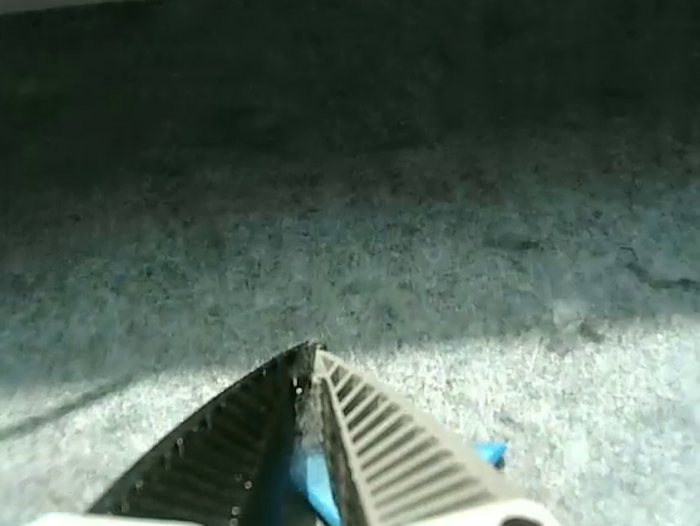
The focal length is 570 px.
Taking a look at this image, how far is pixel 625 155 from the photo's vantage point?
150mm

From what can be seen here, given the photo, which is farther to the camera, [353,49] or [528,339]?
[353,49]

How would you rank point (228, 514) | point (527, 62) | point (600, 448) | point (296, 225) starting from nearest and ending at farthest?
point (228, 514), point (600, 448), point (296, 225), point (527, 62)

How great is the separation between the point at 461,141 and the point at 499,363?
62 millimetres

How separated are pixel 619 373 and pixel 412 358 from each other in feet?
0.15

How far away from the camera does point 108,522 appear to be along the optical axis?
7.4 centimetres

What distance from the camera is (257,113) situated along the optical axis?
16.4 cm

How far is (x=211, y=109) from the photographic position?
0.17 m

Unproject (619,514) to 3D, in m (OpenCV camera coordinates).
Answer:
(0.053, 0.050, 0.112)

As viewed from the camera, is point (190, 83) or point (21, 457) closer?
point (21, 457)

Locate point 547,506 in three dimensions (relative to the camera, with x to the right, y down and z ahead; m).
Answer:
(0.039, 0.049, 0.113)

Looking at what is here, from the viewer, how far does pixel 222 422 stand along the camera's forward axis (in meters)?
0.10

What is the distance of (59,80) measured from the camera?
17.3cm

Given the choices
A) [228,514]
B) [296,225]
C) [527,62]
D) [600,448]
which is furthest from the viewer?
[527,62]

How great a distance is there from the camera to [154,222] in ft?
0.49

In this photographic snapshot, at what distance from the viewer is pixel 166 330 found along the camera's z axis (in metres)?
0.14

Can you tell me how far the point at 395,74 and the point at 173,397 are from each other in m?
0.11

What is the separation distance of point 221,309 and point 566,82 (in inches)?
4.51

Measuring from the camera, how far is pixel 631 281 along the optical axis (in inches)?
5.30

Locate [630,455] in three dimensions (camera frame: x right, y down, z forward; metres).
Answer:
(0.058, 0.040, 0.117)

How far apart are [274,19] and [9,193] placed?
94 mm

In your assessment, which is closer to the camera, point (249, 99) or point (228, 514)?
point (228, 514)
